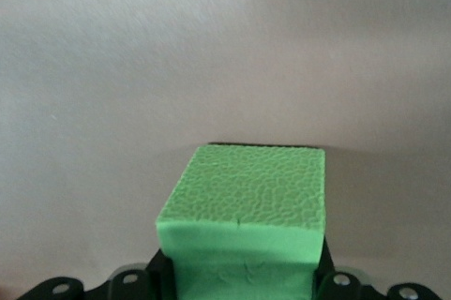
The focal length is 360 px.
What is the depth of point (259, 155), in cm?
16.5
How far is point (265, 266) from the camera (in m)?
0.124
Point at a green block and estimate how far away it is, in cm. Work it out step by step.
Pixel: (241, 222)
Edge pixels: (159, 243), (322, 243)
Span in the image = 322 − 159 = 163 px
Actual span ≈ 5.6 cm
Distance from the camera = focal length × actual span ÷ span in the image = 360 × 5.6 ÷ 163 = 12.4 cm
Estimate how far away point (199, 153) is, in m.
0.168
